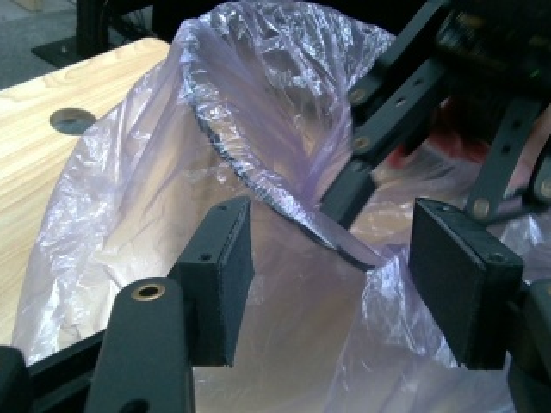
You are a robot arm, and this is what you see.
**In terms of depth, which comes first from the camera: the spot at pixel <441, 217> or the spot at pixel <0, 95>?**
The spot at pixel <441, 217>

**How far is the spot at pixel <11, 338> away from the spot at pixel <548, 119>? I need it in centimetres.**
36.1 cm

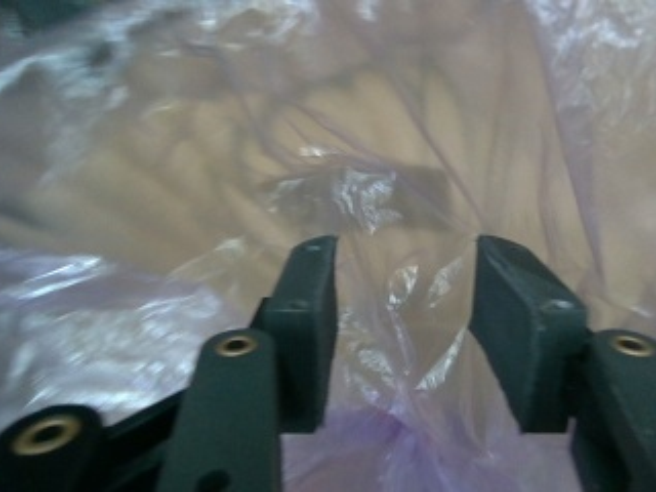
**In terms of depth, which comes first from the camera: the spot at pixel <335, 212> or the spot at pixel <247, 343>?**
The spot at pixel <247, 343>

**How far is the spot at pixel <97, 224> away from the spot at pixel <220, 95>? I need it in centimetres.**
9.6 cm

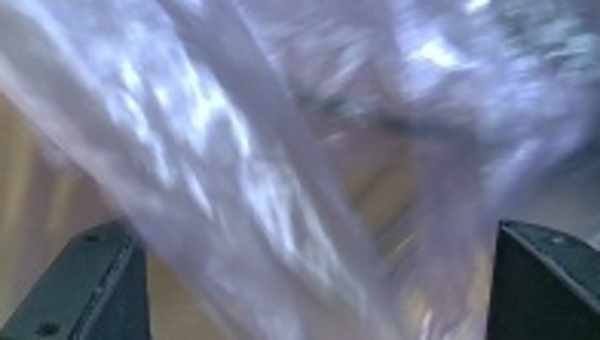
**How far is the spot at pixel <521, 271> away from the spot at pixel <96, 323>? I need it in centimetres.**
5.7 cm

